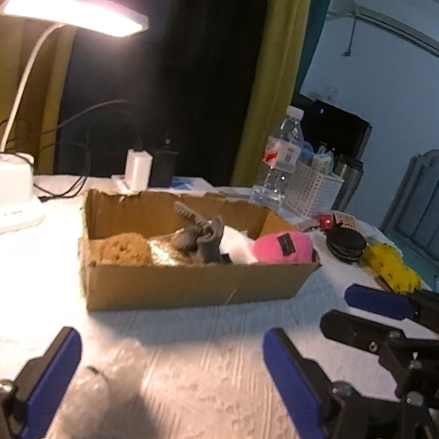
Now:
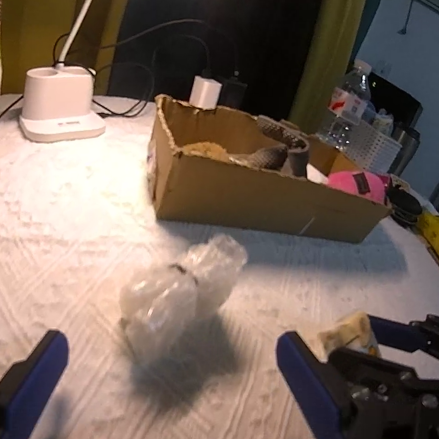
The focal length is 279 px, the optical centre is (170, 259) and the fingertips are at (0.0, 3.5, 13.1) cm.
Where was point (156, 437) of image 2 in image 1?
out of view
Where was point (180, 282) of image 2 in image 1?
[93, 382]
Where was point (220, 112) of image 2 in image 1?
[144, 195]
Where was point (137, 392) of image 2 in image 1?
out of view
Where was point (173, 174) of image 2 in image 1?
[92, 278]
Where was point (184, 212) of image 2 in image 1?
[111, 304]
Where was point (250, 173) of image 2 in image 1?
[159, 270]
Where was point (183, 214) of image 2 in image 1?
[110, 305]
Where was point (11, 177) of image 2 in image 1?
out of view
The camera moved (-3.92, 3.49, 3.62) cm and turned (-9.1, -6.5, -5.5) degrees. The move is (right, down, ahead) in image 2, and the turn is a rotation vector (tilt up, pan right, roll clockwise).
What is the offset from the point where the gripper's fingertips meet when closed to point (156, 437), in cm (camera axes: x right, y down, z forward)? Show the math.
Same point in image 1: out of view, so can't triangulate
Depth by eye ≈ 11.4 cm
Right of the camera ≈ -0.6 cm
Down from the camera ≈ 8.6 cm
Offset = (right, down, depth) - fingertips = (-0.6, 8.6, 11.4) - (0.0, 3.5, 13.1) = (-0.6, 5.1, -1.7) cm
Would the fingertips close on that exact spot? no
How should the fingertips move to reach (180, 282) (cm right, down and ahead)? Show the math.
Same point in image 1: (93, 382)
Lens distortion: too large to triangulate
Depth by eye ≈ 13.1 cm
Right of the camera = (x - centre x) · depth / focal length = (180 - 170) · 13.1 / 279 = 0.5 cm
Down from the camera = (y - centre y) · depth / focal length = (282 - 259) · 13.1 / 279 = 1.1 cm
Offset = (right, down, depth) - fingertips = (0.5, 1.1, 13.1) - (0.0, 3.5, 13.1) = (0.5, -2.4, 0.0) cm
Would the fingertips close on that exact spot? no
